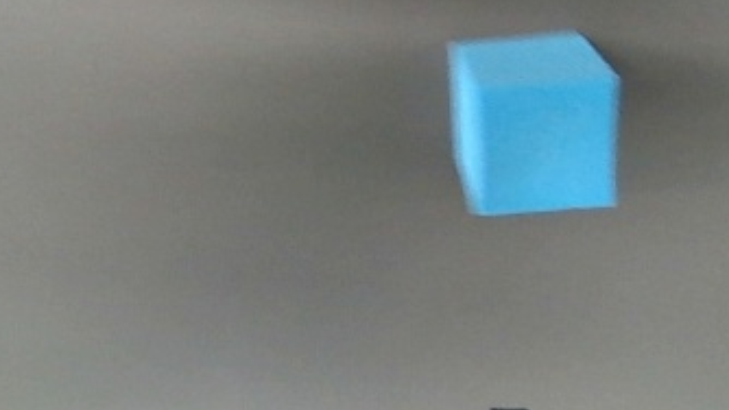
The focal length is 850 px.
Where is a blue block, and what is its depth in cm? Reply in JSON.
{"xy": [533, 125], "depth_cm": 34.1}
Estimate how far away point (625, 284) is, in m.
0.440
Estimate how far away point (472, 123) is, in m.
0.365
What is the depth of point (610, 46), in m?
0.391
